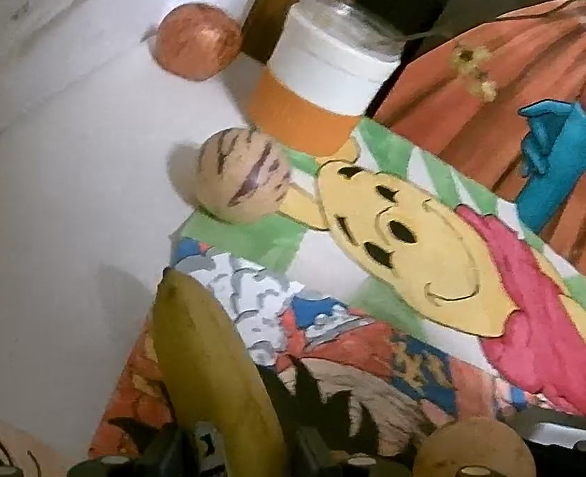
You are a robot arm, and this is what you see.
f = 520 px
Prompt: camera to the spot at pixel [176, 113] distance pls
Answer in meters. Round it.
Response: Close to 0.34 m.

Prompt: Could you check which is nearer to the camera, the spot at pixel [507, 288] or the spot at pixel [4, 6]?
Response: Looks like the spot at pixel [4, 6].

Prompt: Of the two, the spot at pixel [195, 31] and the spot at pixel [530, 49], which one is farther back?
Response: I'd go with the spot at pixel [530, 49].

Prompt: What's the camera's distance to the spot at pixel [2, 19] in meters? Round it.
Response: The spot at pixel [2, 19] sits about 0.16 m away.

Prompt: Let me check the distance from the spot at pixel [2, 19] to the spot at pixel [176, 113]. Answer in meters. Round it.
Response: It comes to 0.19 m.

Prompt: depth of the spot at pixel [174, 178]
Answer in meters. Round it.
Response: It's roughly 0.29 m from the lens.

